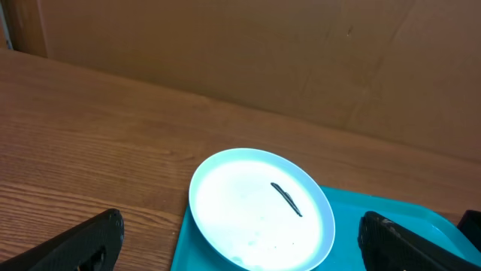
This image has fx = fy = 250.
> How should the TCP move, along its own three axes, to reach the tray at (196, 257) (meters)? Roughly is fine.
0.05 to the left / 0.15 down / 0.10 forward
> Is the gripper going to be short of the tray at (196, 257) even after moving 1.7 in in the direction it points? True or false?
true
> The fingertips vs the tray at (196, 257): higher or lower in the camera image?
higher
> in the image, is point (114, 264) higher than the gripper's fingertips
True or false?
false
